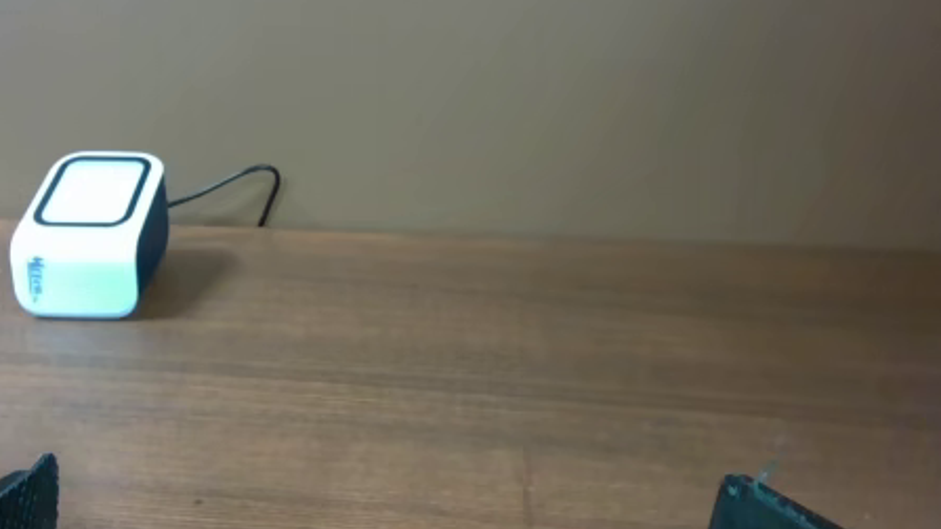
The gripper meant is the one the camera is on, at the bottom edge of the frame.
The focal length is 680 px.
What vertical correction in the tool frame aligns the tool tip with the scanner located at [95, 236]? The gripper should go 4.4 inches down.
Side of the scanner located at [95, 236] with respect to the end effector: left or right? left
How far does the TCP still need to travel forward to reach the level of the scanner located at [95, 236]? 14.3 inches along the approach axis.
